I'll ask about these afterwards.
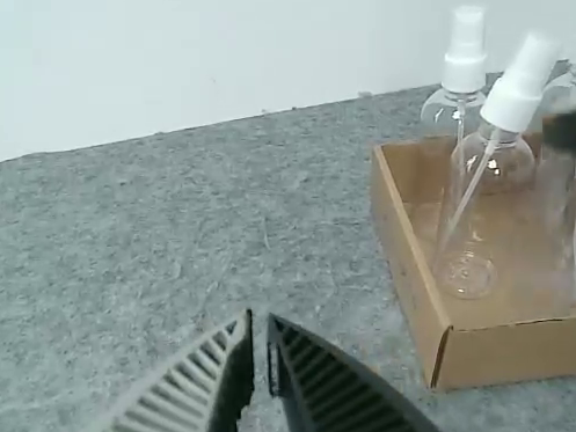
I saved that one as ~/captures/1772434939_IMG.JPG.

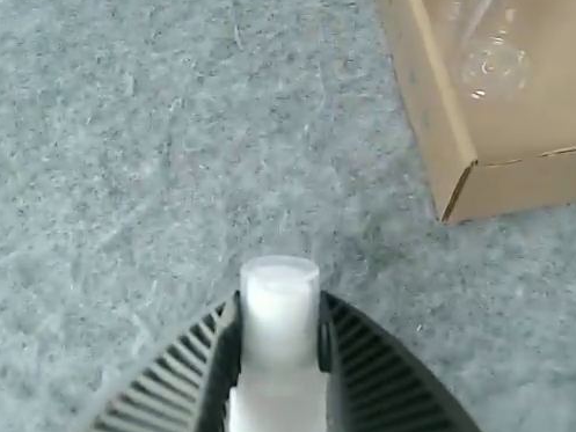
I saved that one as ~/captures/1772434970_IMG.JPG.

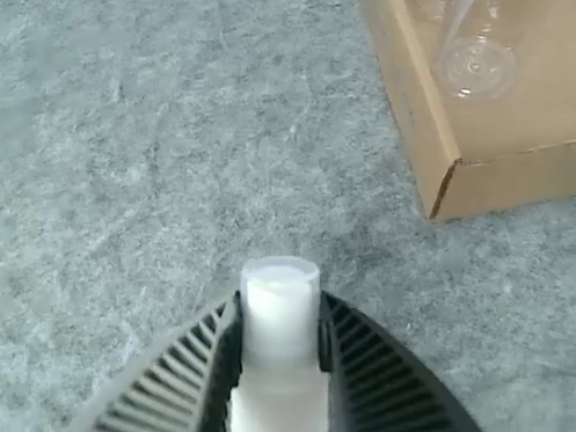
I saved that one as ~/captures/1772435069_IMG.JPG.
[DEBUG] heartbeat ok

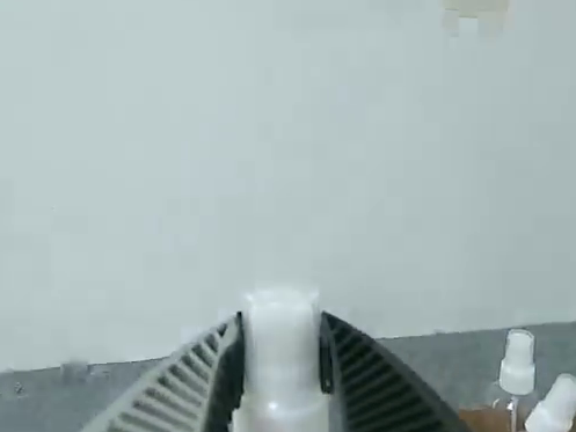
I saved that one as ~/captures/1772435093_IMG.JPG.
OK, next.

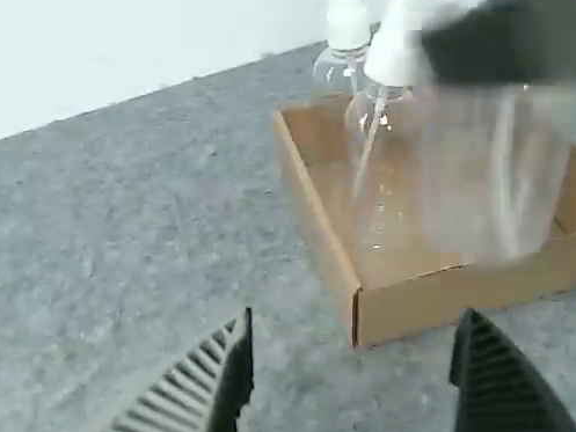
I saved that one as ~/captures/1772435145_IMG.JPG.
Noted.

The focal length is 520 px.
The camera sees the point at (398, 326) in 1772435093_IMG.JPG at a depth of 0.635m.
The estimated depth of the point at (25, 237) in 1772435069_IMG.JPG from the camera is 0.232m.
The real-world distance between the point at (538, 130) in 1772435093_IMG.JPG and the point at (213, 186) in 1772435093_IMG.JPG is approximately 0.350m.
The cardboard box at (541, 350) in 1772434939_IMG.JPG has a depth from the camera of 0.257m.
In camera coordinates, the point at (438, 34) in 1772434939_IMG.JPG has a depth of 0.540m.
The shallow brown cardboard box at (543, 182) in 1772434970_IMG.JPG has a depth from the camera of 0.224m.
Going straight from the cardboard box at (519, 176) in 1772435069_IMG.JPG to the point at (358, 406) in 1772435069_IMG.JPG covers 0.133m.
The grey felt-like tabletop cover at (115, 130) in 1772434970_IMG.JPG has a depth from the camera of 0.298m.
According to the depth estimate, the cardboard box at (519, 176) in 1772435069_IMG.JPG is 0.191m from the camera.
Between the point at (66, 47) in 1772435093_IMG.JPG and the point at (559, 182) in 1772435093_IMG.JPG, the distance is 0.527m.
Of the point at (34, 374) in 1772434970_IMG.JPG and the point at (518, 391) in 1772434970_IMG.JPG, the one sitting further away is the point at (34, 374) in 1772434970_IMG.JPG.
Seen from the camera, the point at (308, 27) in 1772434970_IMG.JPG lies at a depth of 0.322m.
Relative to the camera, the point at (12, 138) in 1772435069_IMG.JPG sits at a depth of 0.303m.
